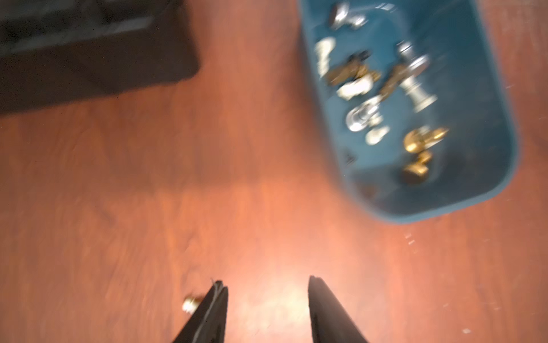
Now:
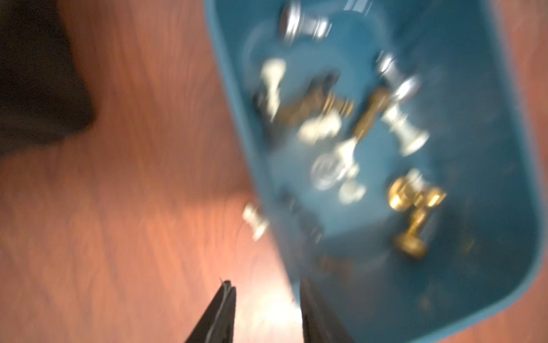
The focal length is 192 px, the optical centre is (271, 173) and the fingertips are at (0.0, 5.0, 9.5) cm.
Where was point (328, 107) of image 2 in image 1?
[361, 74]
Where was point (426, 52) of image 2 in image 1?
[435, 38]
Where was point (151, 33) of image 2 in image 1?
[240, 18]
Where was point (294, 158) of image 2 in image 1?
[335, 108]
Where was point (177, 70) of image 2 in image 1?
[256, 43]
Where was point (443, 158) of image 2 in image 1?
[445, 114]
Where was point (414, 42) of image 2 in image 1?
[426, 33]
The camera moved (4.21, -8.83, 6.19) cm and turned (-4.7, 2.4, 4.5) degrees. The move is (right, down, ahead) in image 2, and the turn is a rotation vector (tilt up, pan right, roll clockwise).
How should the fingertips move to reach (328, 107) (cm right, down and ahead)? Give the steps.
Same point in image 1: (361, 74)
Lens distortion: small, but non-square pixels can throw off triangulation
Depth by eye: about 16.7 cm
Right of the camera: about 5.0 cm
Down from the camera: about -5.3 cm
From the fingertips = (right, down, depth) - fingertips = (5.0, -5.3, 16.7) - (0.0, 5.0, 9.5) = (5.0, -10.3, 7.2) cm
Between the fingers? no
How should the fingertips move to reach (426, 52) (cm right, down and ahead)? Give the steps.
Same point in image 1: (435, 38)
Lens distortion: small, but non-square pixels can throw off triangulation
Depth by eye: about 15.8 cm
Right of the camera: about 12.8 cm
Down from the camera: about -9.3 cm
From the fingertips = (right, down, depth) - fingertips = (12.8, -9.3, 15.8) - (0.0, 5.0, 9.5) = (12.8, -14.3, 6.3) cm
Between the fingers? no
